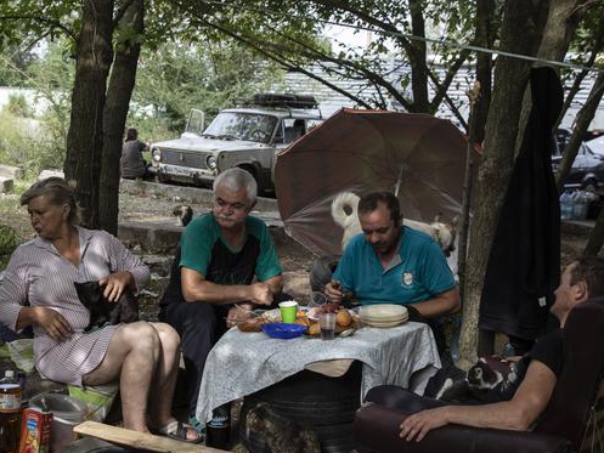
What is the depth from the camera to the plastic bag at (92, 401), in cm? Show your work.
Edge pixels: (68, 394), (118, 394)
True size across the line of sight ≈ 25.4 cm
Size in pixels = 118 - 68 = 50 px
Focal length ≈ 860 px
Distance = focal length · true size / size in pixels = 860 · 25.4 / 50 = 436.9 cm
